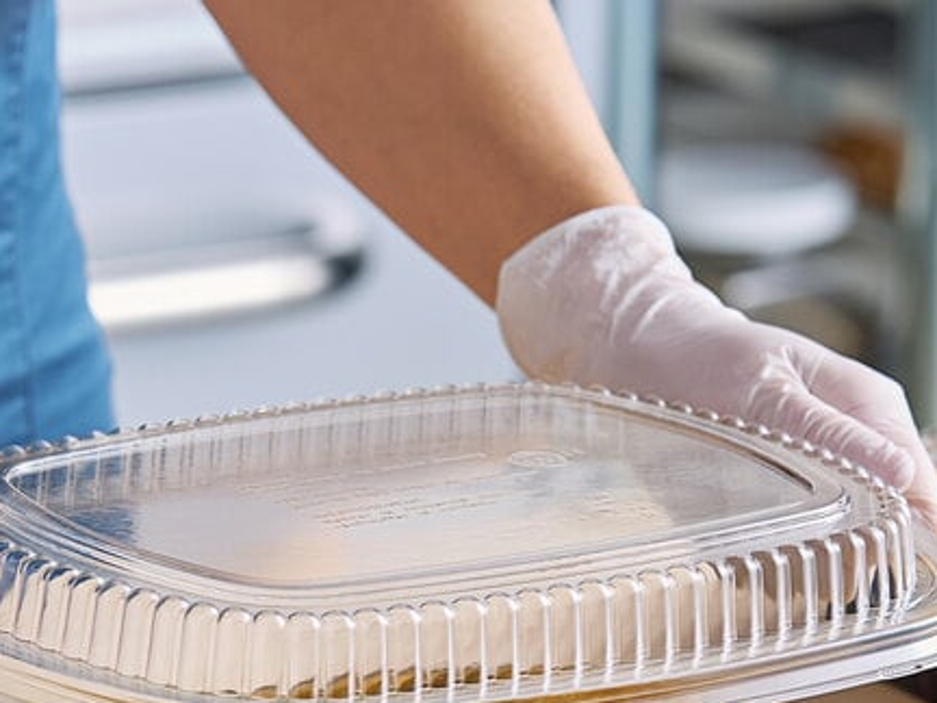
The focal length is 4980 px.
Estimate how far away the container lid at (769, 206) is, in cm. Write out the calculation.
Opposite edges: (656, 199), (857, 205)
Actual size ≈ 13.8 cm
Size in pixels = sqrt((857 - 656)^2 + (205 - 199)^2) = 201 px
Distance = focal length * actual size / size in pixels = 4980 * 13.8 / 201 = 341.9 cm
